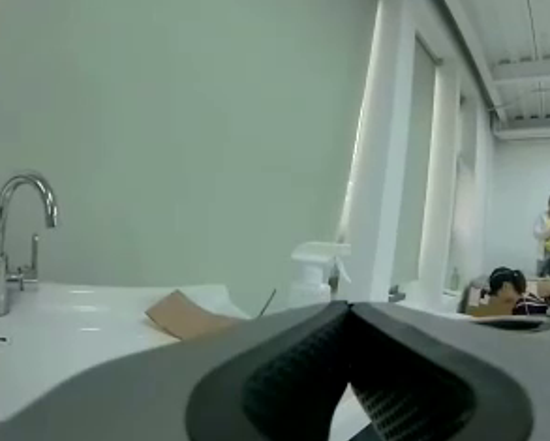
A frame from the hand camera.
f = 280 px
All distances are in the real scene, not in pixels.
| spatial distance the spot at pixel column 539, row 104 to the spot at pixel column 333, row 66 | 3.4 m |
| the spot at pixel column 203, row 111 z distance from camera | 0.9 m |
| more remote of the spot at pixel column 284, row 289 and the spot at pixel column 528, row 212 | the spot at pixel column 528, row 212 |
| Distance (the spot at pixel column 528, row 212, the spot at pixel column 485, row 72) | 2.0 m |
| nearer the camera, the spot at pixel column 310, row 106 or the spot at pixel column 539, row 104 | the spot at pixel column 310, row 106 |
| nearest to cam (the spot at pixel column 333, row 66|the spot at pixel column 485, row 72) | the spot at pixel column 333, row 66 |
